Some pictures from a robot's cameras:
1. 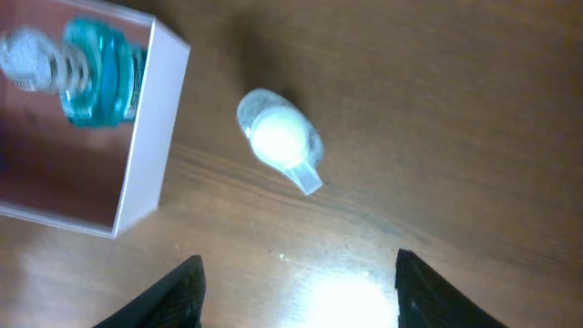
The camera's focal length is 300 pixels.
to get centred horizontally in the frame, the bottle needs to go right.
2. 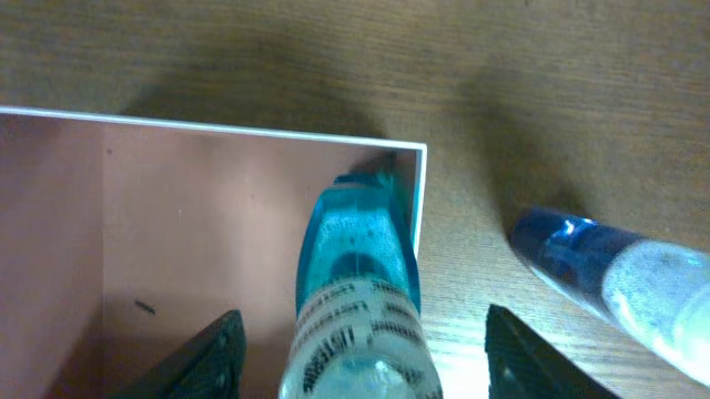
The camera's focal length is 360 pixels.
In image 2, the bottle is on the right.
